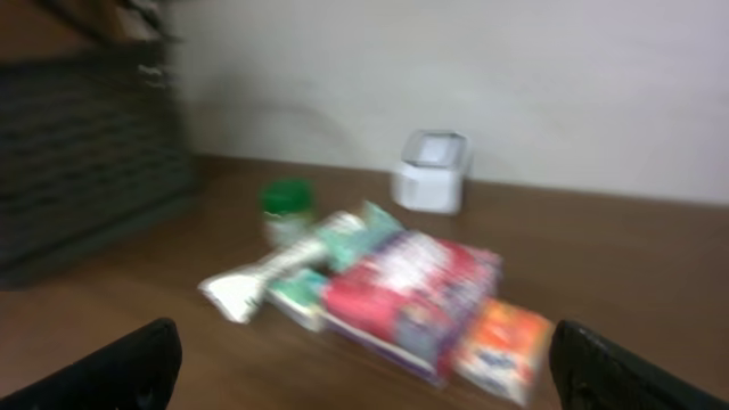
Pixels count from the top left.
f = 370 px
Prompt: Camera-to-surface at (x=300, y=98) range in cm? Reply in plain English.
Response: Maybe 76.2 cm.

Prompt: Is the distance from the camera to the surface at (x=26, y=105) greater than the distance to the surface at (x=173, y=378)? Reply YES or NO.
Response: YES.

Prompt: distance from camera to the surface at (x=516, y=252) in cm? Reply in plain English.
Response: Its depth is about 43.2 cm.

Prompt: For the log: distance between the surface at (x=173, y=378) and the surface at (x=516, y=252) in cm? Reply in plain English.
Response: Looks like 41.0 cm.

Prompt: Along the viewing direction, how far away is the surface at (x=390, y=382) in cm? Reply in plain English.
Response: 29.4 cm, roughly.

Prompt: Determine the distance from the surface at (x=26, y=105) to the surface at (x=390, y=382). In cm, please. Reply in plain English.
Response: Straight line: 54.8 cm.

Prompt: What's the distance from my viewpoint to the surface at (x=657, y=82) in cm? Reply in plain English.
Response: It's about 46.5 cm away.

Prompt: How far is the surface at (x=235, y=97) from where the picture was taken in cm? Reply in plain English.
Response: It's roughly 85.3 cm from the lens.

